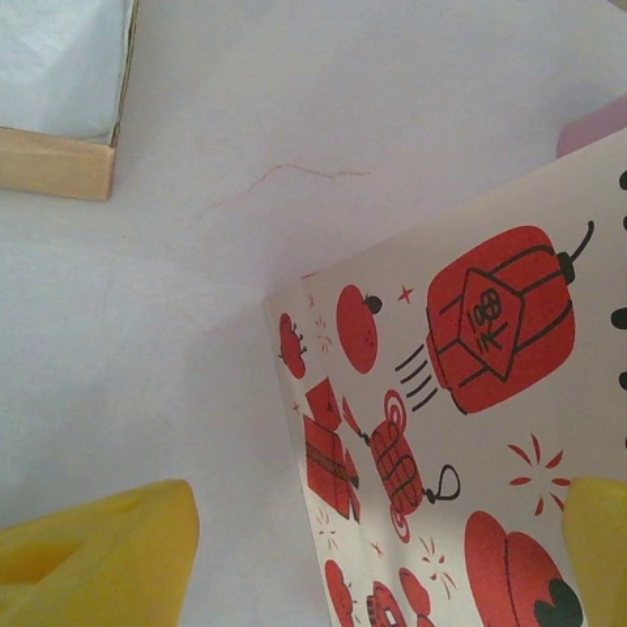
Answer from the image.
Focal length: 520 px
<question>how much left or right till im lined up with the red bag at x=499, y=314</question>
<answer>right: 3.4 centimeters</answer>
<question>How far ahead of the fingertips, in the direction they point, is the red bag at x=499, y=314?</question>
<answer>6.2 centimeters</answer>
